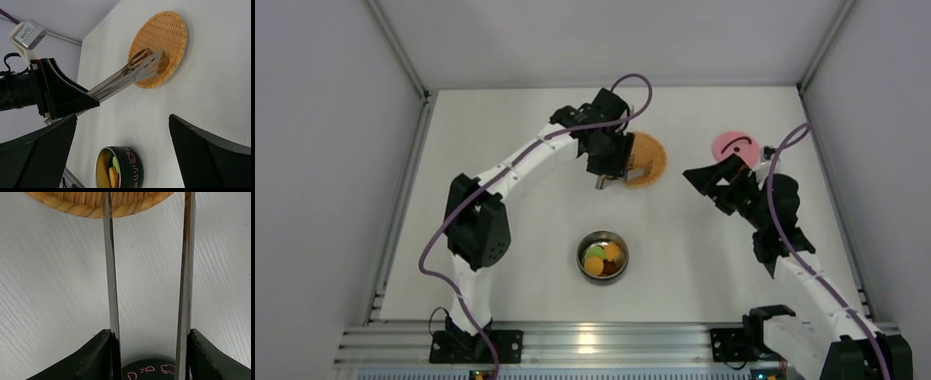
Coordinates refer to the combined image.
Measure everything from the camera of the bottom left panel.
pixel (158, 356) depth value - 0.303 m
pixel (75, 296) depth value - 0.262 m
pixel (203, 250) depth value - 0.265 m
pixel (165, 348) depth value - 0.301 m
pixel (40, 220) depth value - 0.233 m
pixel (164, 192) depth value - 0.218 m
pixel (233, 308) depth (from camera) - 0.296 m
